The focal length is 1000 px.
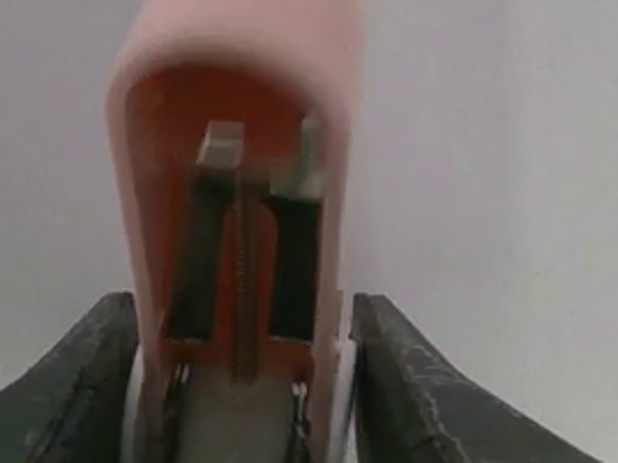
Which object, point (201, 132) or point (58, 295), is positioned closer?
point (201, 132)

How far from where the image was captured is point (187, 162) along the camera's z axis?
0.096m

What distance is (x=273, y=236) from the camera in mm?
102

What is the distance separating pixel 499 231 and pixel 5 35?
0.268 feet

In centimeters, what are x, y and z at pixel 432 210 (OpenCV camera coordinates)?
(1.9, -0.3, 15.6)

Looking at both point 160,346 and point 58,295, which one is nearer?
point 160,346

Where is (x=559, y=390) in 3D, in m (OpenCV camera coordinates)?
(0.039, 0.025, 0.159)

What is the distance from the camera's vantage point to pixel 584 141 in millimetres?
159

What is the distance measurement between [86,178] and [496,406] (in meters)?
0.076

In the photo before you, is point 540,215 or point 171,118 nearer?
point 171,118

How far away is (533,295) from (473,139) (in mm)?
26

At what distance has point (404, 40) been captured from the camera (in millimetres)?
155

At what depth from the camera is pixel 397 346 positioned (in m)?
0.121

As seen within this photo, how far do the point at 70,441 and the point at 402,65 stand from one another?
3.37 inches

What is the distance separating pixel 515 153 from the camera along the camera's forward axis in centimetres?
15.7

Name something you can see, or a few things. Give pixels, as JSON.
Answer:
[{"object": "pink stapler", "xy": [236, 72]}]

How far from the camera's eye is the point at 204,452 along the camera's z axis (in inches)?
4.70

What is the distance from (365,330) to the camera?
0.133m
